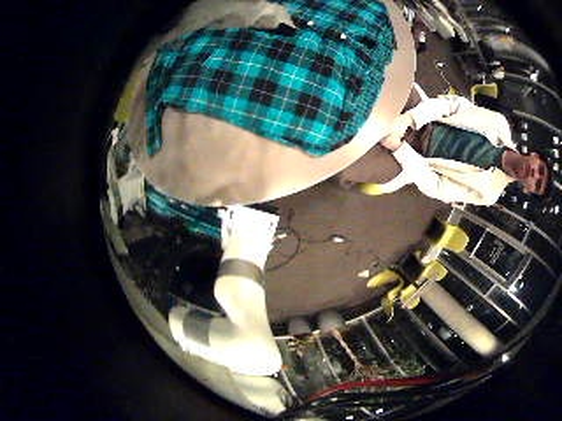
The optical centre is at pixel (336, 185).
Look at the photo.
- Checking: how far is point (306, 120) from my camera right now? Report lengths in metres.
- In this image, the depth of point (306, 120) is roughly 0.210 metres.
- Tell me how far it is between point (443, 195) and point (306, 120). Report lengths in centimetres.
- The distance separating point (443, 195) and point (306, 120) is roughly 65.1 centimetres.
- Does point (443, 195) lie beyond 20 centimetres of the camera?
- yes
